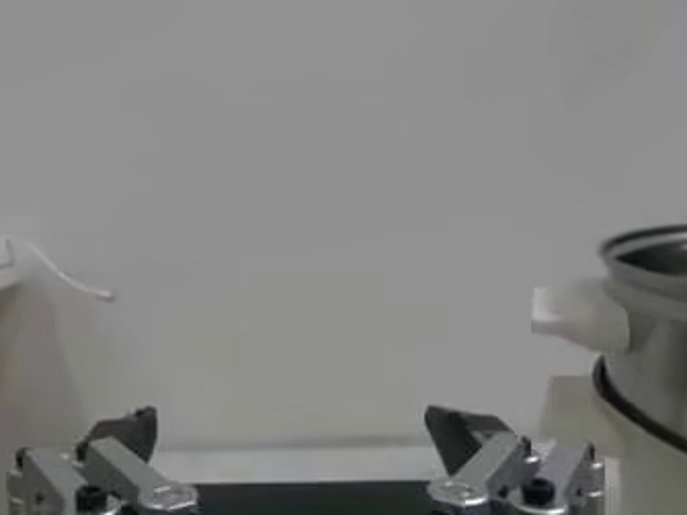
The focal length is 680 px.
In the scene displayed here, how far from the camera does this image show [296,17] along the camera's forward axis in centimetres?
64.5

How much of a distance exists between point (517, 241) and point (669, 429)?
37.4cm

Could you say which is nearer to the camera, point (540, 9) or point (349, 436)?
point (540, 9)

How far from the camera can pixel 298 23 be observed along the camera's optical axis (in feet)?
2.119

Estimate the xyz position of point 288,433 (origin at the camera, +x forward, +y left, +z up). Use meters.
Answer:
(0.694, 0.059, -0.182)

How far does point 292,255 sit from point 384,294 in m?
0.098

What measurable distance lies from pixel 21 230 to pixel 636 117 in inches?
23.95

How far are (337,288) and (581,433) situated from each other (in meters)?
0.336

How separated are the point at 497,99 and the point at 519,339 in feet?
0.750

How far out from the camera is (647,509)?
1.092 ft

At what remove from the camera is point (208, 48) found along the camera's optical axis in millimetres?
649

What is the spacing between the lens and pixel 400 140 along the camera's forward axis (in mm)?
659

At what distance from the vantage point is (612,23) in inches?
25.38

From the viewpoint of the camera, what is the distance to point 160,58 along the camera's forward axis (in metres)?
0.650

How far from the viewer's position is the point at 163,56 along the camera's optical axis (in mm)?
650

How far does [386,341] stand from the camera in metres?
0.682

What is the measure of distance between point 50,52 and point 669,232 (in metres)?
0.568

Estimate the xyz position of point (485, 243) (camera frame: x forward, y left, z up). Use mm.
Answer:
(669, -132, 13)

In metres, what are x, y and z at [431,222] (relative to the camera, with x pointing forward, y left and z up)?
(0.667, -0.082, 0.033)
